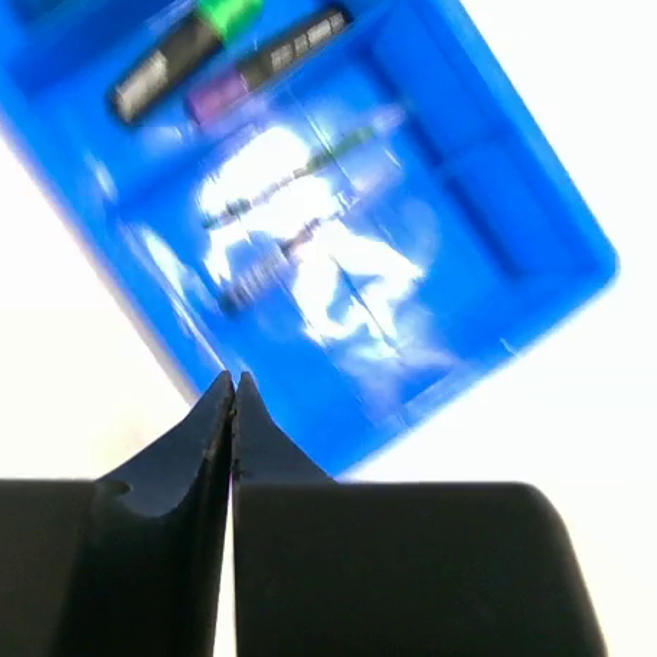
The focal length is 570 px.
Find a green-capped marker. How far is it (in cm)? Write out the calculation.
Pixel: (231, 5)
Endpoints: (171, 32), (202, 63)
Apparent size = sqrt((202 - 171)^2 + (63 - 32)^2) = 44 px
True size: about 2.3 cm
Depth = focal length * true size / apparent size = 570 * 2.3 / 44 = 29.8 cm
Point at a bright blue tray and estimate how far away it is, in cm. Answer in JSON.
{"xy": [480, 247], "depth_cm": 33.6}
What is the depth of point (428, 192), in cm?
33.2
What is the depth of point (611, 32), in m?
0.335
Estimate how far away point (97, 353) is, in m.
0.334
